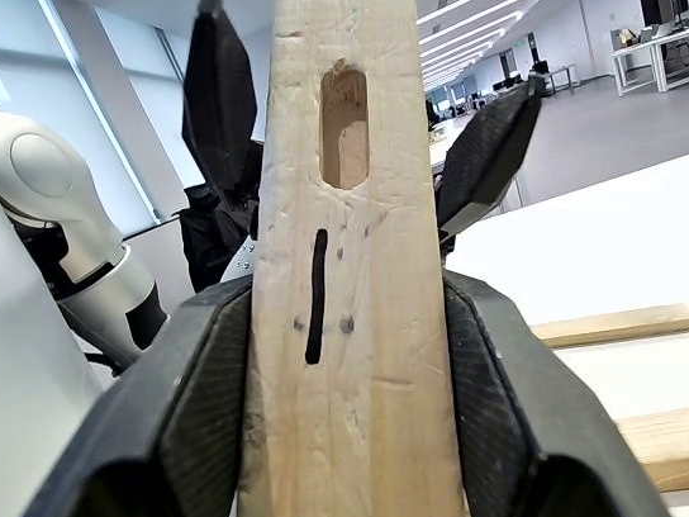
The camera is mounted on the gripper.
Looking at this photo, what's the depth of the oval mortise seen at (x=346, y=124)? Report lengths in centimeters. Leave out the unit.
9.8
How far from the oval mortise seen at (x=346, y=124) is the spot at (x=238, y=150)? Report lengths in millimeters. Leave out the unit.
33
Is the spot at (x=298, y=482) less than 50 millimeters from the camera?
no
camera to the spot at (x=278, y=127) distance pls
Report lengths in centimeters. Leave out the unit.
9.2
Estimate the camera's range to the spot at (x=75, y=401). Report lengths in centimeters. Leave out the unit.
21.1
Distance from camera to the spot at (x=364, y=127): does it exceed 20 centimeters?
no
